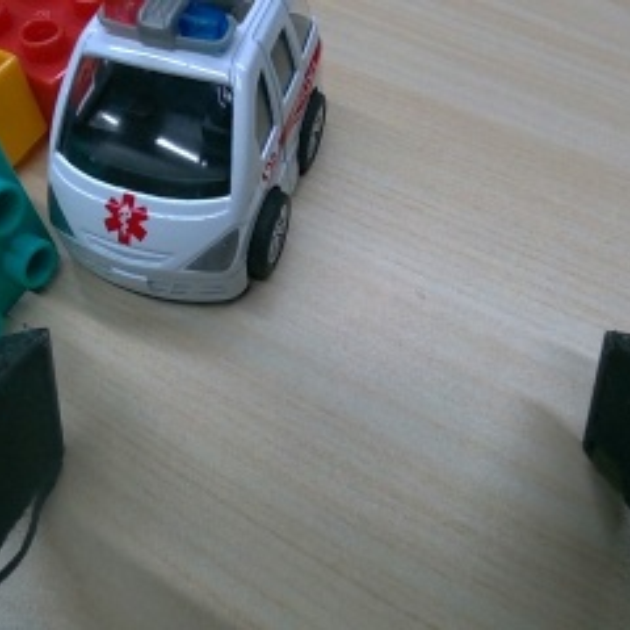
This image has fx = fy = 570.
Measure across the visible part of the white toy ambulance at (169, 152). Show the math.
Actual span ~ 5.3 cm
Edges: (51, 152), (316, 152)
Span in the image = 316 - 51 = 265 px
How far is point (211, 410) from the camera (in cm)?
10.2
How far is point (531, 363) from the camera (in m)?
0.105
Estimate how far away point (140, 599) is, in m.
0.087
